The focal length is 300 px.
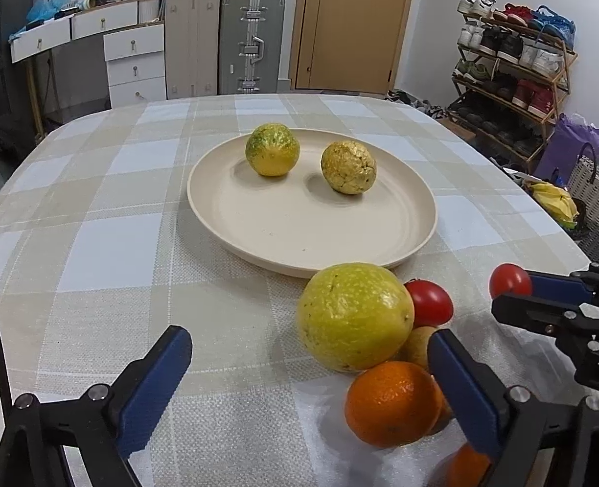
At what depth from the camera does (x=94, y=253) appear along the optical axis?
0.217 m

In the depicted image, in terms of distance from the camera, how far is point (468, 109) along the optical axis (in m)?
1.689

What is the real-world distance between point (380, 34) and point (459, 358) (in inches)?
116.05

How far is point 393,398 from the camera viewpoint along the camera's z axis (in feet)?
0.385

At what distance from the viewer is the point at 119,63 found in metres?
1.470

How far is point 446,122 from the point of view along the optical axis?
1.782 m

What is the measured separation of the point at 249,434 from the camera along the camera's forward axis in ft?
0.449

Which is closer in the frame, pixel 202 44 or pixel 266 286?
pixel 266 286

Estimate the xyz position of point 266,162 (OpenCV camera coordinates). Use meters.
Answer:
(-0.033, -0.081, 0.291)

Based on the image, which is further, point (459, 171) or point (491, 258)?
point (459, 171)

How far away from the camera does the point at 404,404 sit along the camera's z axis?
11.4 cm

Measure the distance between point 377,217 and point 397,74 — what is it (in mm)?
2917

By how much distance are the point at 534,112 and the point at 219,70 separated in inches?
77.70

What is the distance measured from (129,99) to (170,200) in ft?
6.559

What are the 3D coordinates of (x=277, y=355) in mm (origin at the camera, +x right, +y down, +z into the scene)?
(-14, 68, 175)

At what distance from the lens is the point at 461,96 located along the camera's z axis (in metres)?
1.754

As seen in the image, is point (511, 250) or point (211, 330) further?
point (511, 250)

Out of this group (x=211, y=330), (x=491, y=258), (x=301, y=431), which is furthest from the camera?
(x=491, y=258)

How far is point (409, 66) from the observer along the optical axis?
2.417 m

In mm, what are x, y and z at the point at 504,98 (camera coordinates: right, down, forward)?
(1229, -886, 1351)

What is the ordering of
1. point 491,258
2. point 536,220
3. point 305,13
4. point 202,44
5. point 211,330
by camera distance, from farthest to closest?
point 305,13, point 202,44, point 536,220, point 491,258, point 211,330

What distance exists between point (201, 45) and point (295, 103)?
1.584 metres

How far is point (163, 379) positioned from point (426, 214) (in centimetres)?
25.6
